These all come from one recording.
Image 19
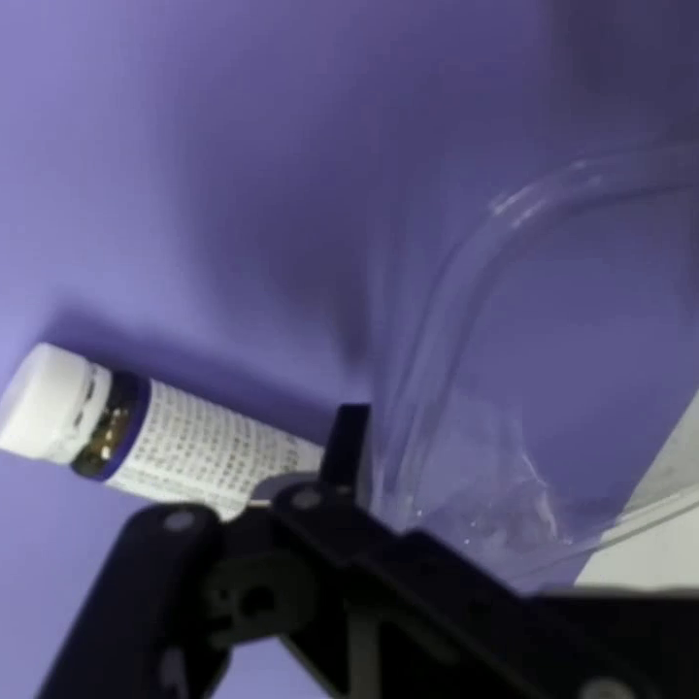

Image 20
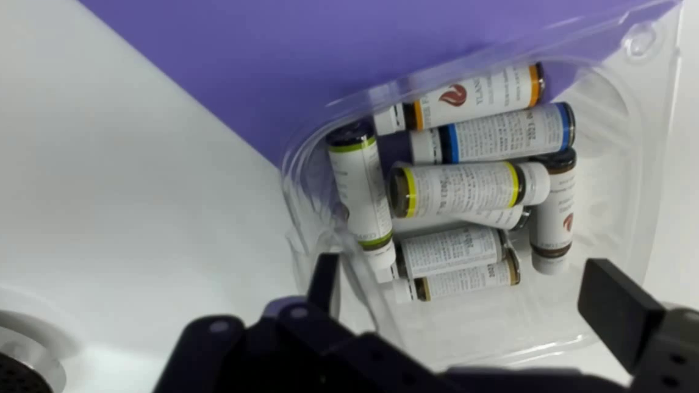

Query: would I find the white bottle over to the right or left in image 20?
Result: right
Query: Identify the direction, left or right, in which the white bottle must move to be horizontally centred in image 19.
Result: right
